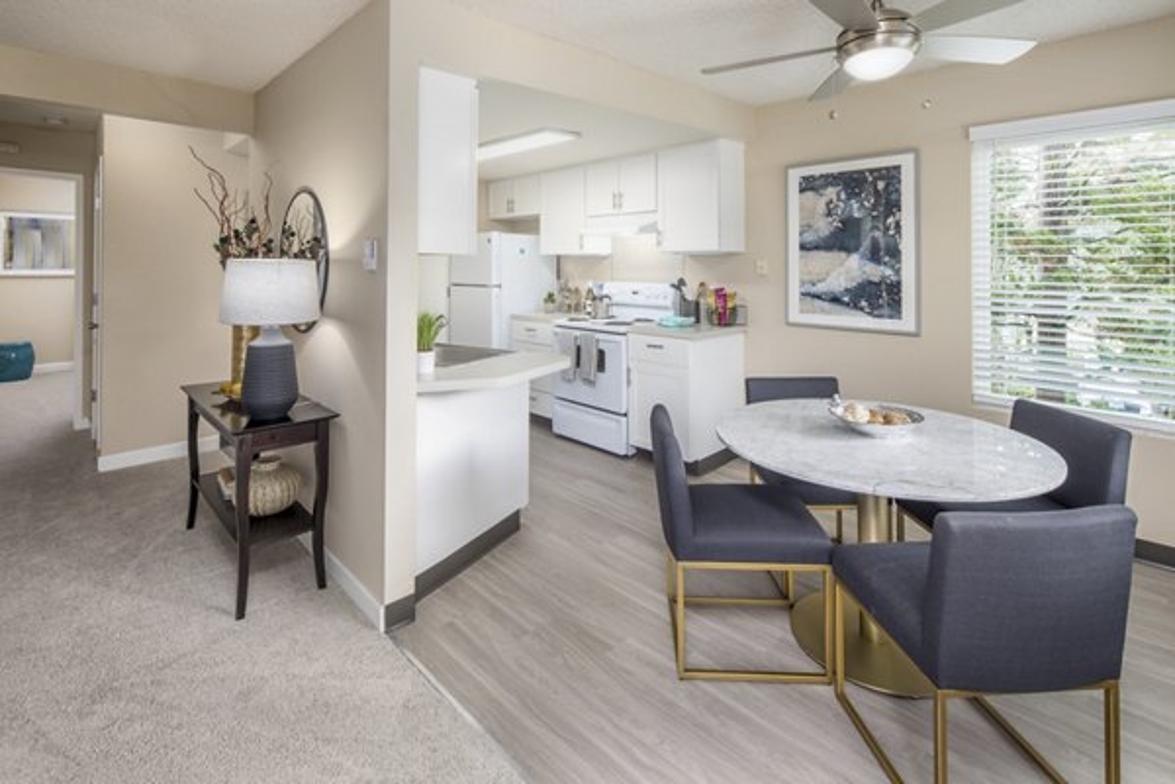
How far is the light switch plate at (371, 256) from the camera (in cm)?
245.3
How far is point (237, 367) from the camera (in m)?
3.02
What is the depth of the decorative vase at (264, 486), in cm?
279.9
